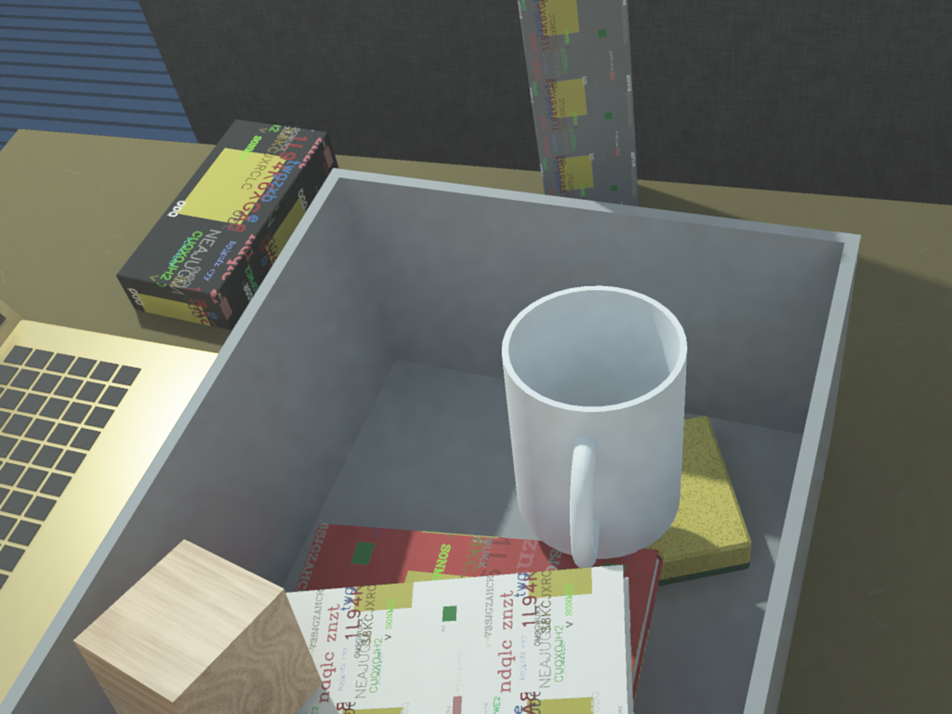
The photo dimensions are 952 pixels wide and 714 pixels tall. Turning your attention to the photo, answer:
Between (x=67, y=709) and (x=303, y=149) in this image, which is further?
(x=303, y=149)

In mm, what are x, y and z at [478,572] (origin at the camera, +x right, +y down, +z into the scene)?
(1, 115, 609)

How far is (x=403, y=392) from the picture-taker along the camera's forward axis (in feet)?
2.53

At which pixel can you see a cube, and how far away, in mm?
(200, 642), 456 mm

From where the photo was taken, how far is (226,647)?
451mm

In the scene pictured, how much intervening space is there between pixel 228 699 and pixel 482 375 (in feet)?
1.15

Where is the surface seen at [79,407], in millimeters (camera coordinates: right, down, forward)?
(-277, 35, 794)

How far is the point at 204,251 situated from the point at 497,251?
0.901ft

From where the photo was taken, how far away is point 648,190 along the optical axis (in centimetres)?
87.0

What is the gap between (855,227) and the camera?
2.665 ft

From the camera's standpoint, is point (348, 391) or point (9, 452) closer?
point (348, 391)

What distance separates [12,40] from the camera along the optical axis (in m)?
2.92

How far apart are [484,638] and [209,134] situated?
98.0 cm

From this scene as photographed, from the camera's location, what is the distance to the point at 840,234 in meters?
0.58

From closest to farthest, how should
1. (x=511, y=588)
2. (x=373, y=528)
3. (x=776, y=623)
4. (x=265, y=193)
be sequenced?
(x=776, y=623) → (x=511, y=588) → (x=373, y=528) → (x=265, y=193)

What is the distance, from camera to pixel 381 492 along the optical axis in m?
0.72

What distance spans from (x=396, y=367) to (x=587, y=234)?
0.683 feet

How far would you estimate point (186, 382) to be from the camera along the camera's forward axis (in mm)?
796
